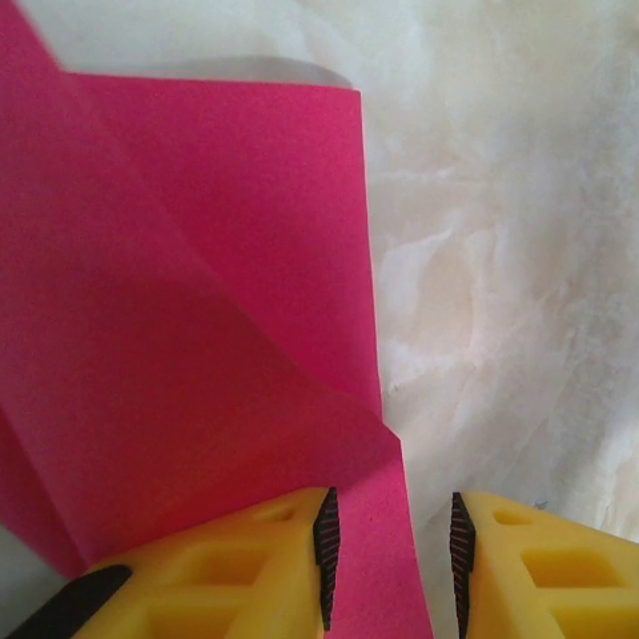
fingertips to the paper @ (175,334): left 2.9 centimeters, up 4.0 centimeters and back 0.8 centimeters
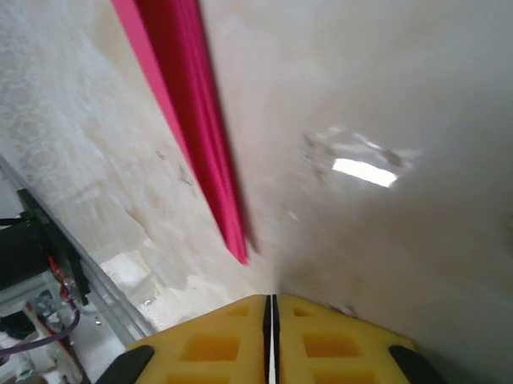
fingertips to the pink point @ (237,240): left 1.0 centimeters, up 1.7 centimeters and forward 1.0 centimeters
